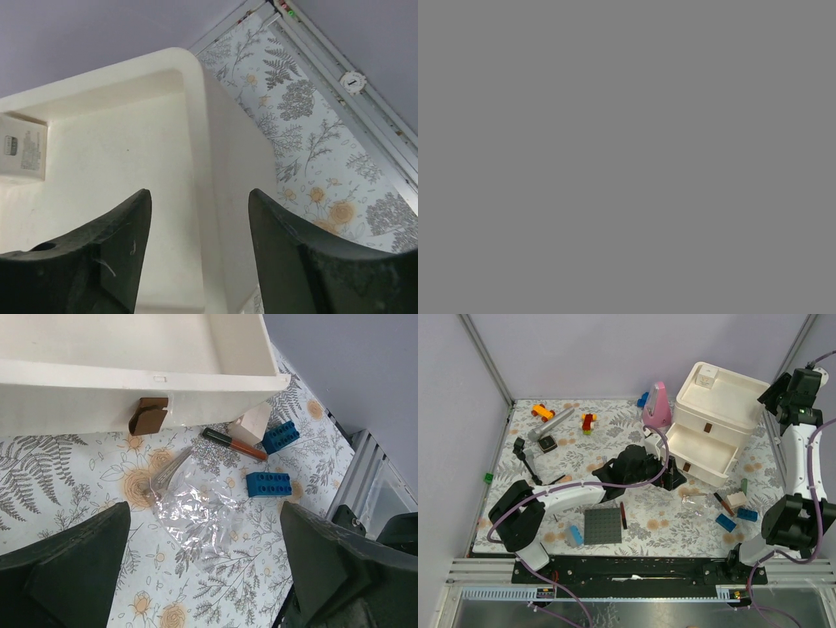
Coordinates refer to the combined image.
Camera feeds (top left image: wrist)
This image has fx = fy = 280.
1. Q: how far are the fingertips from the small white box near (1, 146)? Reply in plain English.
Straight-line range from the fingertips to the small white box near (1, 146): 19.7 cm.
